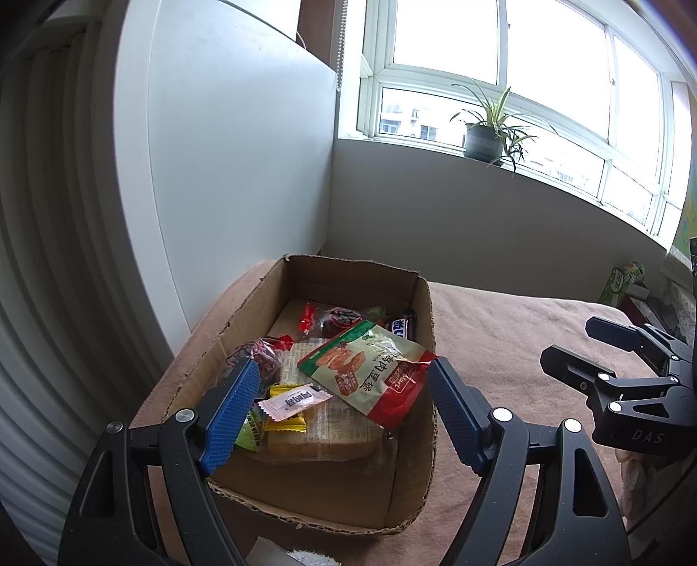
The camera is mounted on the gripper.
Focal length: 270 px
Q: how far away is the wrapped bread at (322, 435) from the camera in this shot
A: 6.1 inches.
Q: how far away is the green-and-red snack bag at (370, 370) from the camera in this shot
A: 7.3 inches.
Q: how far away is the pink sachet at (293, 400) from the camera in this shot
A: 6.5 inches.
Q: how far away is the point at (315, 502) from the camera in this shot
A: 5.8 inches.
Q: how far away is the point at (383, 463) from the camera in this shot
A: 6.9 inches.
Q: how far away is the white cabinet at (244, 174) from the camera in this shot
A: 12.5 inches.
